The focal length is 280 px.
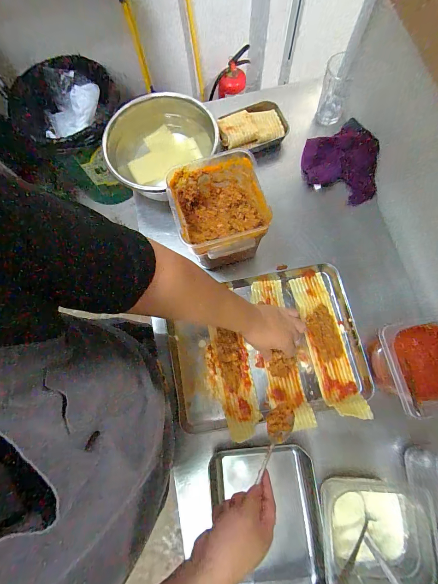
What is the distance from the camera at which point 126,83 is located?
1.277 m

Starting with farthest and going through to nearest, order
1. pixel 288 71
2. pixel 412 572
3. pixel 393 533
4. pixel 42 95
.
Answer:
pixel 288 71 > pixel 42 95 > pixel 393 533 > pixel 412 572

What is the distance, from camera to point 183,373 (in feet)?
1.960

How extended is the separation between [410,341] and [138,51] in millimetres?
1518

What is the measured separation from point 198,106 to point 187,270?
507 mm

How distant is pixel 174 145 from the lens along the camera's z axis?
723 millimetres

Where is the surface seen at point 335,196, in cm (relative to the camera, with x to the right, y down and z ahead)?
(29.4, -24.1, 69.5)

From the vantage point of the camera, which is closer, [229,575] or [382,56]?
[229,575]

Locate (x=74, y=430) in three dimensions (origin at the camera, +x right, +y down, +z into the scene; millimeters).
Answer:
(-113, 108, 216)

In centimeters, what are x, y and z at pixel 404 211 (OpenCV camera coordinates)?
(43.6, -18.8, 65.1)

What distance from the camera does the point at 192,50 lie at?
1.338 m

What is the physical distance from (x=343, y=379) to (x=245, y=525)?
34.0 centimetres

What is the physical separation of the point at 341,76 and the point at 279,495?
94.8 centimetres

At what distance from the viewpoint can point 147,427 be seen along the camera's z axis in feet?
0.953

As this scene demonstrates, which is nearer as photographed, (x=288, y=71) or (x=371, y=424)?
(x=371, y=424)

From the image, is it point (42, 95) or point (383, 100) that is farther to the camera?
point (42, 95)

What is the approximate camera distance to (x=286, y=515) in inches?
22.50

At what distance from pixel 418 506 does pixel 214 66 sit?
1857 mm

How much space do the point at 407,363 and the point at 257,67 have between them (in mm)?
1449

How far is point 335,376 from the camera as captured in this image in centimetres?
57.9

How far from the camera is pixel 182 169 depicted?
1.791 ft

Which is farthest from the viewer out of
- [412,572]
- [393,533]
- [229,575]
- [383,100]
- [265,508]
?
[383,100]

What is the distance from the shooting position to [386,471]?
52.8 cm
